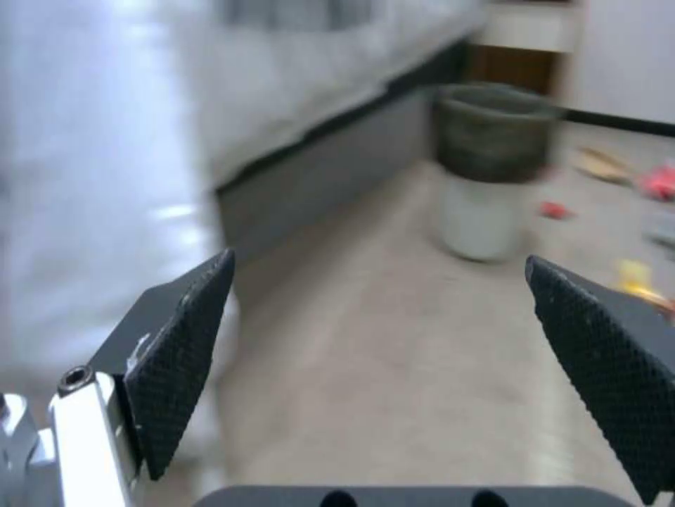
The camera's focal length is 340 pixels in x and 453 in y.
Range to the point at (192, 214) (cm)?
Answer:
Its depth is about 32.7 cm.
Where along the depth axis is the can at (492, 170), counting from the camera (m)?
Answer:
The camera is 0.684 m from the can at (492, 170).
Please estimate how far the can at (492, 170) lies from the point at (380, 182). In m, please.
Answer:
Best guess: 0.453 m.
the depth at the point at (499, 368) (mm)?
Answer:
Somewhere near 555 mm.
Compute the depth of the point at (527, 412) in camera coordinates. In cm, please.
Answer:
Roughly 49.6 cm.
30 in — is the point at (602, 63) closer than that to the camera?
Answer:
nope
